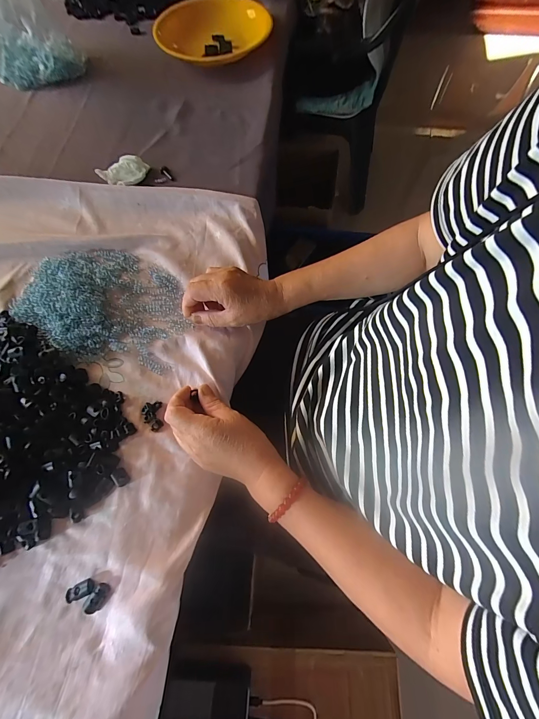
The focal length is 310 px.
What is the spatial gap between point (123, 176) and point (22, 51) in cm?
38.4

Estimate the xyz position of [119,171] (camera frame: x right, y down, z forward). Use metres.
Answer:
(-0.251, -0.315, 0.517)

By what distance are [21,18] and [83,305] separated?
61.7 centimetres

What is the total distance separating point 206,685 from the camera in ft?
1.607

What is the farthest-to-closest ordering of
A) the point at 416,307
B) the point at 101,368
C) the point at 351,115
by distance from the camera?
the point at 351,115, the point at 101,368, the point at 416,307

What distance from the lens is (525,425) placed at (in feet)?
0.586

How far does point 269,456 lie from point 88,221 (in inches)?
18.61

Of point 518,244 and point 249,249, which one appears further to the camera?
point 249,249

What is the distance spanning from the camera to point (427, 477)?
0.774 feet

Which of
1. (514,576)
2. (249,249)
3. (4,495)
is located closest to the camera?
(514,576)

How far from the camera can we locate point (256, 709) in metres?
0.497

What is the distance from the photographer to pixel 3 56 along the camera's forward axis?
0.602 metres

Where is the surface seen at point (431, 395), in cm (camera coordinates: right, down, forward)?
(13.0, 2.9, 24.7)

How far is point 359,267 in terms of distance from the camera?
397 mm

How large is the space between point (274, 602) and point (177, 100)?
3.439 feet

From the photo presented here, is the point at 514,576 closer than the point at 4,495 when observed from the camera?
Yes

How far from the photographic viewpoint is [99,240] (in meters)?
0.477

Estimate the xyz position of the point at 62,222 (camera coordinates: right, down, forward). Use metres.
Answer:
(-0.338, -0.223, 0.503)

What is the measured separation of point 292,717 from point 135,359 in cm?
62.5

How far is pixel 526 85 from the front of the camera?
4.882 ft

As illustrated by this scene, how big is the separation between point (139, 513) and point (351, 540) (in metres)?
0.234

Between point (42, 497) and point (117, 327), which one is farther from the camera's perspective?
point (117, 327)

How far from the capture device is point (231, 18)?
0.660 m
